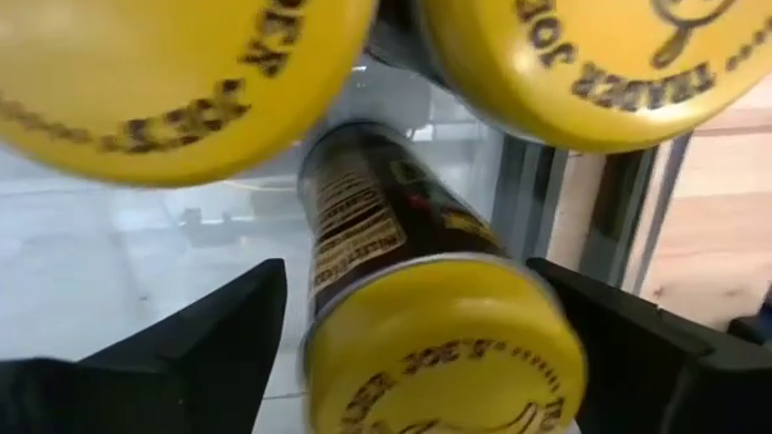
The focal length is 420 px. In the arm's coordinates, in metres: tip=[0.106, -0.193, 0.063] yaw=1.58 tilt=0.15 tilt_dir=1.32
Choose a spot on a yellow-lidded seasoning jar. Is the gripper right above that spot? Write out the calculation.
Yellow-lidded seasoning jar: pixel (443, 352)
Going straight down, the gripper lands at: (407, 275)
Gap right in the image ≈ -0.006 m (measured in the arm's xy plane; from this camera angle, the point appears right of the landing spot)
Gap up in the image ≈ 0.015 m (measured in the arm's xy plane; from this camera angle, the point appears below the landing spot)
Image right, in the arm's axes = (cos(yaw), sin(yaw)) = (cos(1.58), sin(1.58)) = (-0.009, 1.000)
Image up, in the arm's axes = (-sin(yaw), cos(yaw)) = (-1.000, -0.009)
Move = gap right × image right + gap up × image up = -0.006 × (-0.009, 1.000) + 0.015 × (-1.000, -0.009) = (-0.015, -0.006) m
Target = tip + move = (0.106, -0.193) + (-0.015, -0.006) = (0.091, -0.199) m
Distance to move = √((-0.015)² + (-0.006)²) = 0.016 m
Lined up (within 0.02 m)? 0.016 < 0.02, so yes
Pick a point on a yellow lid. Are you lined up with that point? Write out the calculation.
Yellow lid: pixel (149, 76)
Going straight down, the gripper lands at: (407, 275)
Gap right in the image ≈ -0.039 m
Gap up in the image ≈ 0.055 m
Image right, in the arm's axes = (cos(yaw), sin(yaw)) = (cos(1.58), sin(1.58)) = (-0.009, 1.000)
Image up, in the arm's axes = (-sin(yaw), cos(yaw)) = (-1.000, -0.009)
Move = gap right × image right + gap up × image up = -0.039 × (-0.009, 1.000) + 0.055 × (-1.000, -0.009) = (-0.055, -0.039) m
Target = tip + move = (0.106, -0.193) + (-0.055, -0.039) = (0.051, -0.232) m
Distance to move = √((-0.055)² + (-0.039)²) = 0.067 m
Lined up (within 0.02 m)? 0.067 ≥ 0.02, so no
